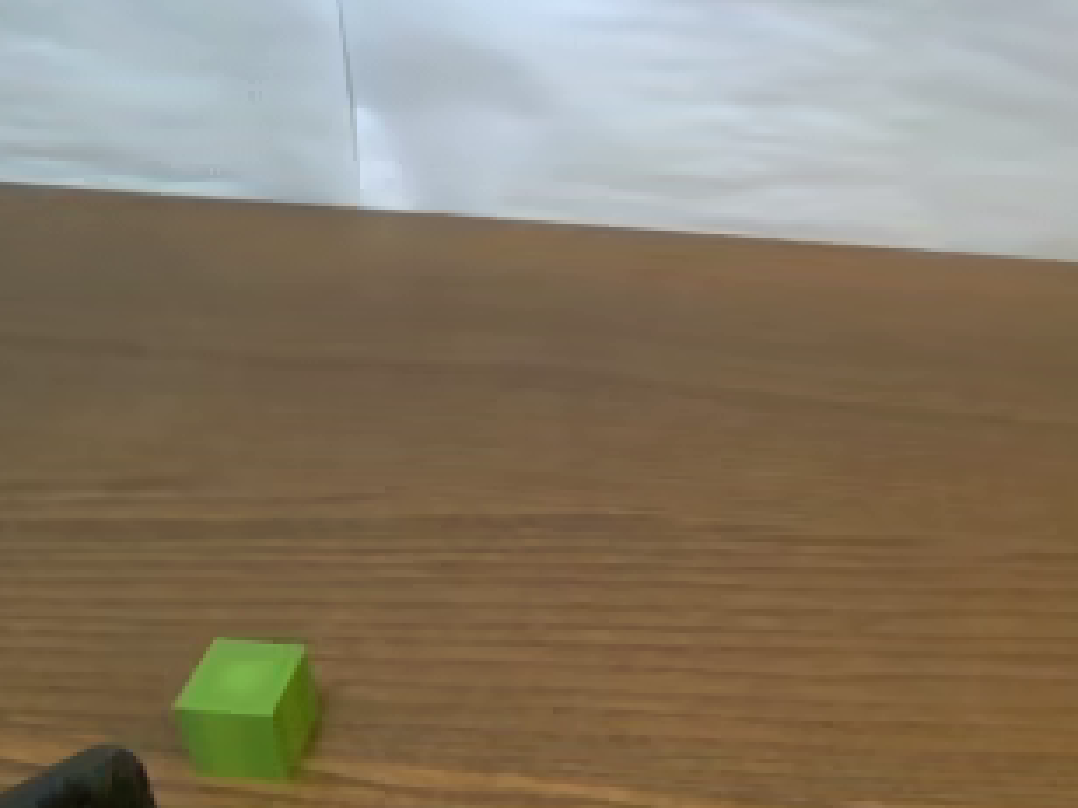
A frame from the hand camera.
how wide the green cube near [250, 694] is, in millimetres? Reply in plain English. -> The true width of the green cube near [250, 694] is 36 millimetres.
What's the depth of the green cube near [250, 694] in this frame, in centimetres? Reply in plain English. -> The distance from the camera to the green cube near [250, 694] is 30.5 centimetres.
